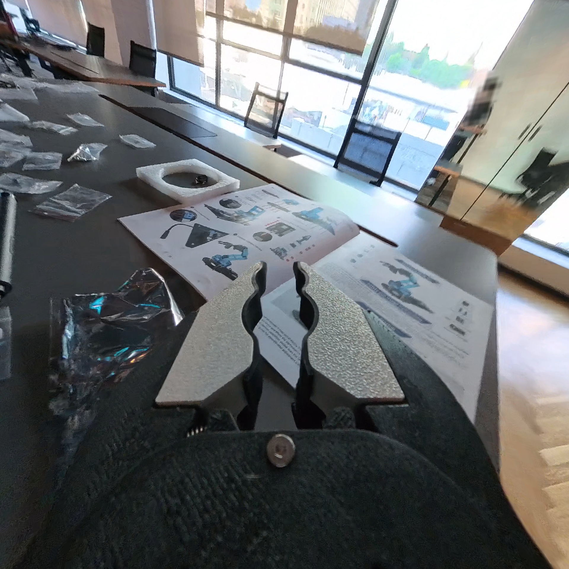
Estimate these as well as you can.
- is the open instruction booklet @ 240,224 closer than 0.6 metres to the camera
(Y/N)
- Y.
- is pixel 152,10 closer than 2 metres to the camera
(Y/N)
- N.
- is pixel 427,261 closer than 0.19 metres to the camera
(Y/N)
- N.
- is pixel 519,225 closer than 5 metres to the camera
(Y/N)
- Y.
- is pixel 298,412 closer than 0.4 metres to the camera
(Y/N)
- Y.
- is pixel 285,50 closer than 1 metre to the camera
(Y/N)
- N.
